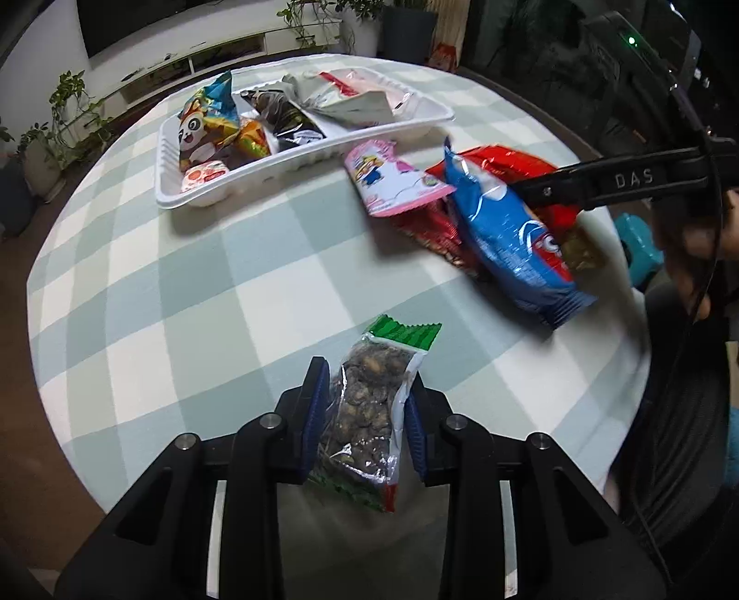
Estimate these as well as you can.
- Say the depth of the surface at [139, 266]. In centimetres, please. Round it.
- about 17 centimetres
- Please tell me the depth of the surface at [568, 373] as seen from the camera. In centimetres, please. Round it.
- about 14 centimetres
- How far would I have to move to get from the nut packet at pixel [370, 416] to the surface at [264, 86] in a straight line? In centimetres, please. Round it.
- about 37 centimetres
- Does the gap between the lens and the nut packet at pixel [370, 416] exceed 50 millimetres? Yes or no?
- yes
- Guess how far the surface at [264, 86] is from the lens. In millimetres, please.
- about 269 millimetres
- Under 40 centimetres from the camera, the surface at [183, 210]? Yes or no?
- yes
